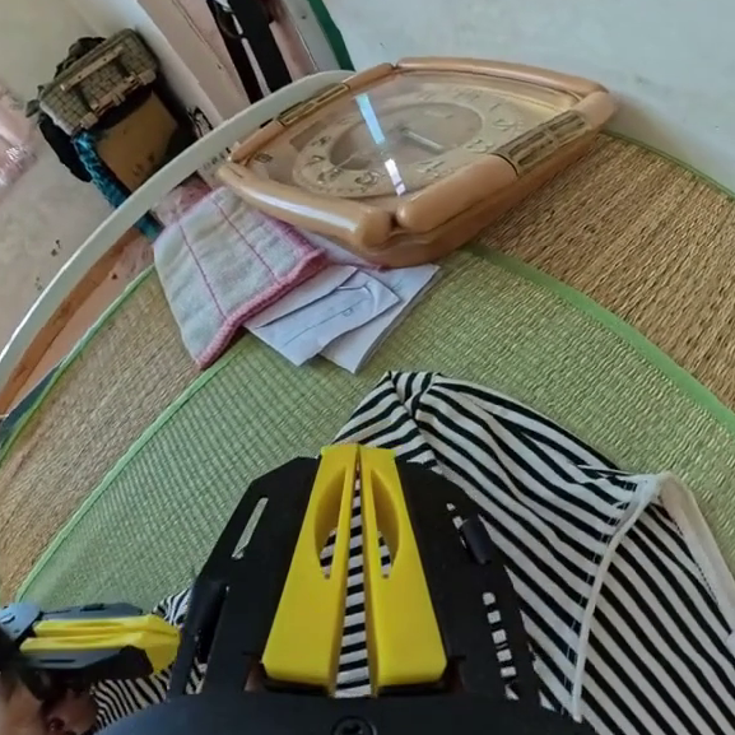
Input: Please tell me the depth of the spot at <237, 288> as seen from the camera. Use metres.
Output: I'd say 0.372 m.
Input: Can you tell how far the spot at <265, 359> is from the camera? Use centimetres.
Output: Approximately 32.8 cm.
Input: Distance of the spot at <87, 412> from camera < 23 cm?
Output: no
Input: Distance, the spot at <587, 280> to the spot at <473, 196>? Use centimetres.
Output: They're about 11.4 cm apart.
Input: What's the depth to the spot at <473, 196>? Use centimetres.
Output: I'd say 26.5 cm.
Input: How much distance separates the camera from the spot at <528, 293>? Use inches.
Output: Depth: 10.8 in.
